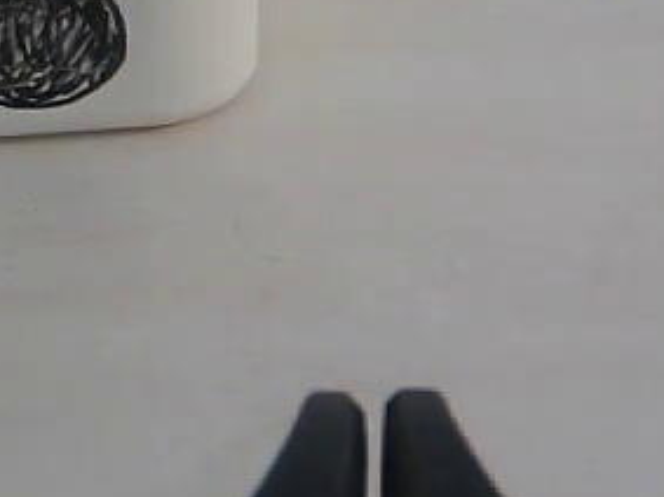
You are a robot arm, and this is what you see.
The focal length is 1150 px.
How much further from the lens than the spot at (177, 291) is the spot at (224, 132)? Give it in m.
Answer:
About 0.076 m.
How much further from the lens than the spot at (414, 439) is the spot at (36, 83)? Give it in m.
Answer:
About 0.349 m.
How much further from the lens than the spot at (292, 244) is the spot at (357, 71)? Give it in m.
Answer:
About 0.094 m.
What distance is the spot at (80, 310) from the camera at? Give it in m.
Answer:
About 0.398 m.
Can you estimate how far the spot at (292, 244) is from the spot at (224, 132)? Give it in m.
Answer:
About 0.080 m.
